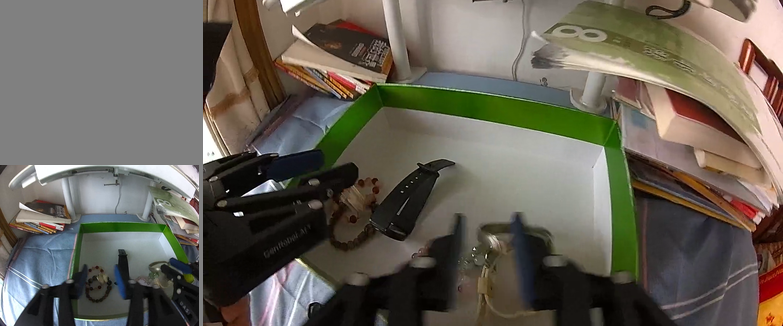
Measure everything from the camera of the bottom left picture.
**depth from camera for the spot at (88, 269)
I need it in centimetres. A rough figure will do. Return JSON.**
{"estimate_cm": 19}

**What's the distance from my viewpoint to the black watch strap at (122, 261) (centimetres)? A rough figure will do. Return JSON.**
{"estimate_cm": 17}

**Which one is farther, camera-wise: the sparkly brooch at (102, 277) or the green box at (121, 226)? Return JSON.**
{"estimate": "green box"}

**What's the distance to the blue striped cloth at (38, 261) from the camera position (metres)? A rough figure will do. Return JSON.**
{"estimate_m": 0.21}

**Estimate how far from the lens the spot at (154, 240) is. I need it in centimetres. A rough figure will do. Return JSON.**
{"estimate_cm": 25}

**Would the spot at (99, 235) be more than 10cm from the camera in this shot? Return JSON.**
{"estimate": true}

